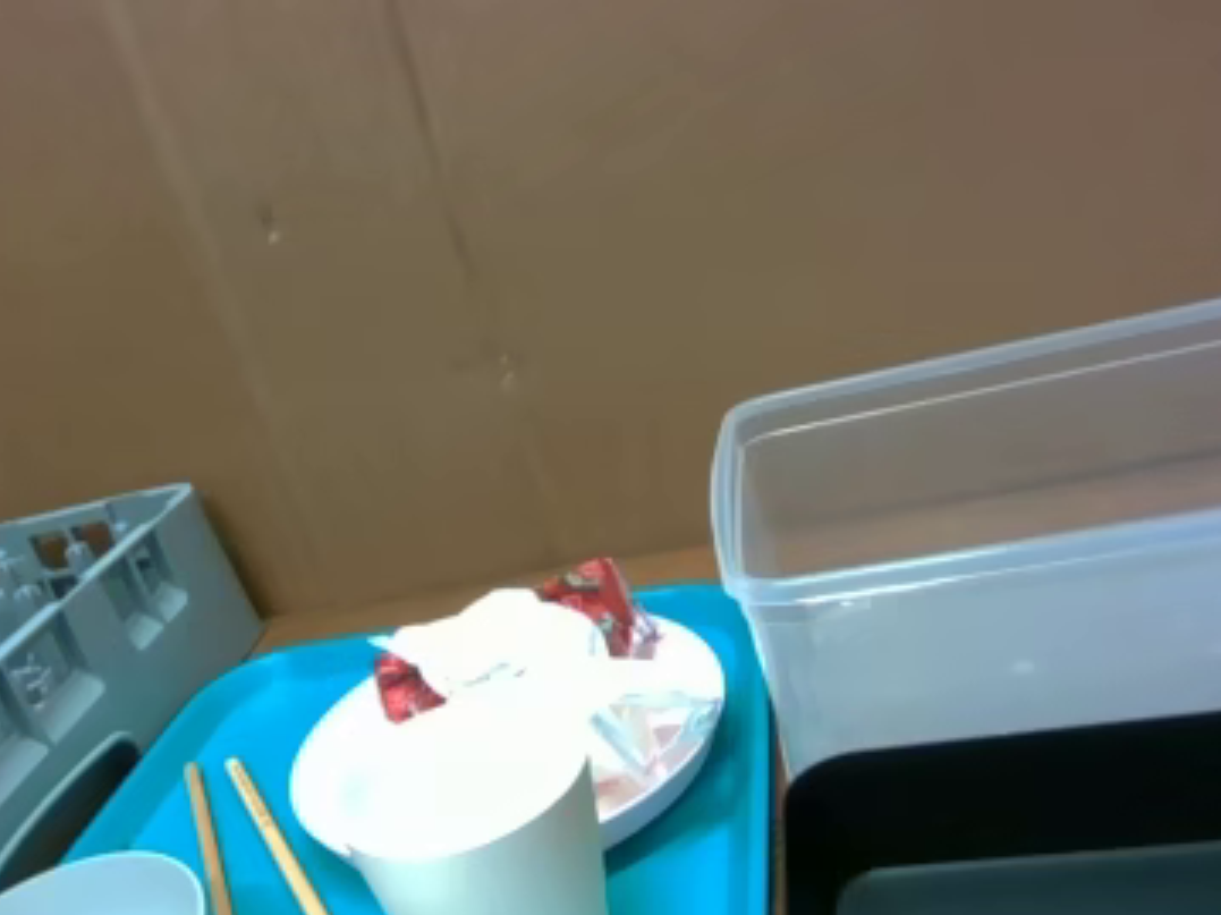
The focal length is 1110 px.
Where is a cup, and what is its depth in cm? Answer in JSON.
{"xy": [477, 848], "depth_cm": 30.1}
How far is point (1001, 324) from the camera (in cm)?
54.0
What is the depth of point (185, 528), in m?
0.642
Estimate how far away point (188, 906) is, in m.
0.386
